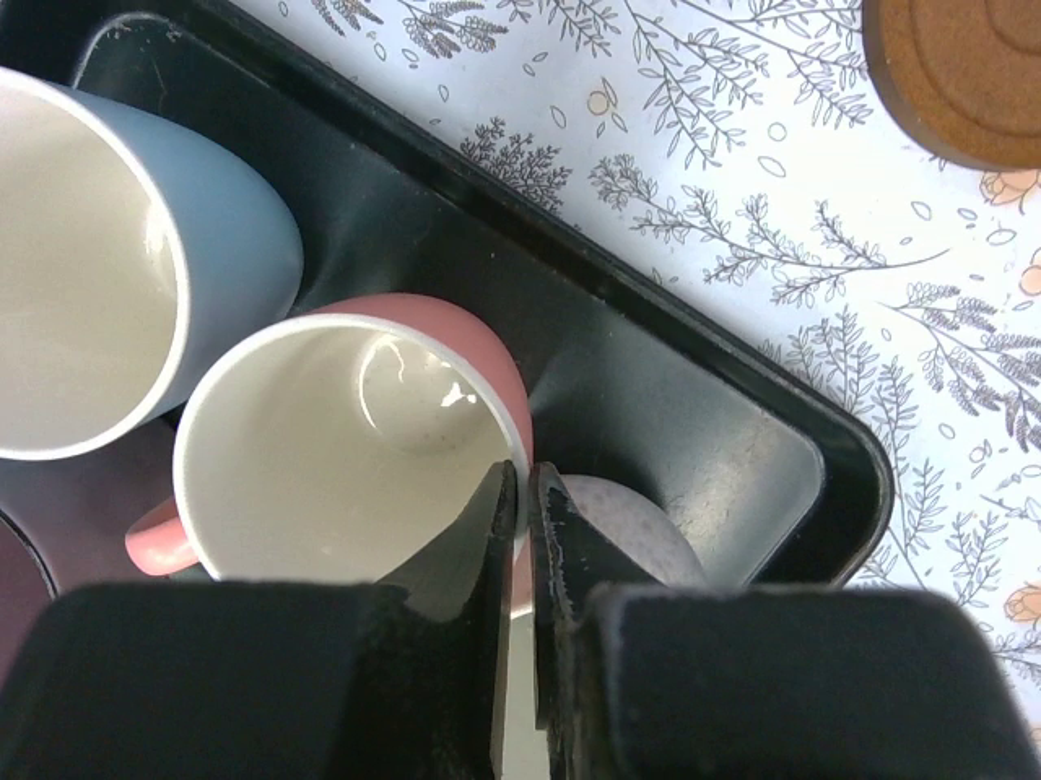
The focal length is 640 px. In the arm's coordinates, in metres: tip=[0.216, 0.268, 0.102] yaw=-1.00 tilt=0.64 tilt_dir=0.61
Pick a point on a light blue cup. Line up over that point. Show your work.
Light blue cup: at (98, 260)
Where the gripper would land: (533, 388)
Gap right in the picture ~ -0.137 m
Gap up in the picture ~ 0.049 m
Picture right, in the arm's axes = (cos(yaw), sin(yaw)) = (cos(-1.00), sin(-1.00)) = (0.540, -0.841)
Picture up, in the arm's axes = (-sin(yaw), cos(yaw)) = (0.841, 0.540)
Move = gap right * picture right + gap up * picture up = -0.137 * (0.540, -0.841) + 0.049 * (0.841, 0.540) = (-0.033, 0.142) m
Target = tip + move = (0.216, 0.268) + (-0.033, 0.142) = (0.183, 0.410) m
Distance to move = sqrt((-0.033)**2 + 0.142**2) = 0.146 m
Already lined up (within 0.02 m)? 0.146 >= 0.02, so no
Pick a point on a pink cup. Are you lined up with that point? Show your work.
Pink cup: at (350, 447)
Where the gripper would land: (533, 388)
Gap right in the picture ~ -0.054 m
Gap up in the picture ~ -0.006 m
Picture right, in the arm's axes = (cos(yaw), sin(yaw)) = (cos(-1.00), sin(-1.00)) = (0.540, -0.841)
Picture up, in the arm's axes = (-sin(yaw), cos(yaw)) = (0.841, 0.540)
Move = gap right * picture right + gap up * picture up = -0.054 * (0.540, -0.841) + (-0.006) * (0.841, 0.540) = (-0.034, 0.042) m
Target = tip + move = (0.216, 0.268) + (-0.034, 0.042) = (0.182, 0.310) m
Distance to move = sqrt((-0.034)**2 + 0.042**2) = 0.054 m
Lined up (within 0.02 m)? 0.054 >= 0.02, so no
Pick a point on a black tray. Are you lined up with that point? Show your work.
Black tray: at (651, 407)
Where the gripper would land: (533, 388)
Gap right in the picture ~ 0.044 m
Gap up in the picture ~ -0.007 m
Picture right, in the arm's axes = (cos(yaw), sin(yaw)) = (cos(-1.00), sin(-1.00)) = (0.540, -0.841)
Picture up, in the arm's axes = (-sin(yaw), cos(yaw)) = (0.841, 0.540)
Move = gap right * picture right + gap up * picture up = 0.044 * (0.540, -0.841) + (-0.007) * (0.841, 0.540) = (0.018, -0.041) m
Target = tip + move = (0.216, 0.268) + (0.018, -0.041) = (0.234, 0.227) m
Distance to move = sqrt(0.018**2 + (-0.041)**2) = 0.045 m
Lined up (within 0.02 m)? 0.045 >= 0.02, so no
